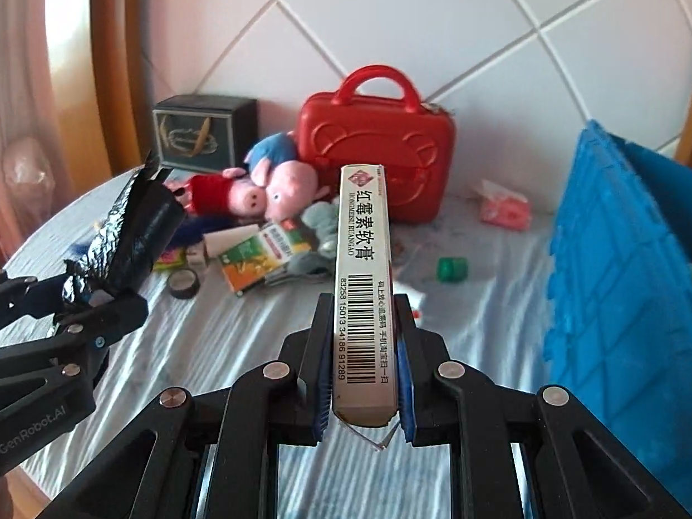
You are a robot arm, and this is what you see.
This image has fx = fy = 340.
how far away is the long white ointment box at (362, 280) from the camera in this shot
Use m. 0.106m
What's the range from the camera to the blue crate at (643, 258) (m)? 0.189m
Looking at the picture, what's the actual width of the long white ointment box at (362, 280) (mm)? 18mm
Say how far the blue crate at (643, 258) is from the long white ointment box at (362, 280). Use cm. 22.3cm
